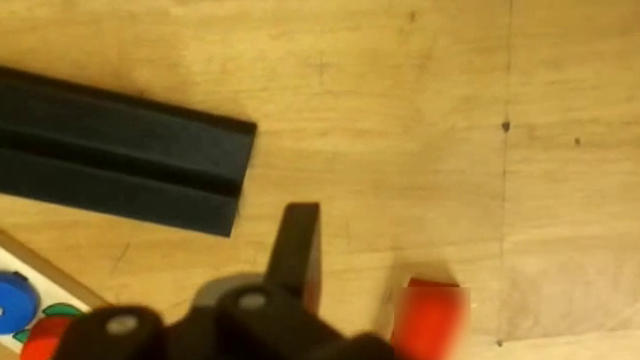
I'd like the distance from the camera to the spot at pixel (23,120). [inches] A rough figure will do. 14
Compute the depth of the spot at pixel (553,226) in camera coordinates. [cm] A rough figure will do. 42
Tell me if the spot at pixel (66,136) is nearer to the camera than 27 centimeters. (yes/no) no
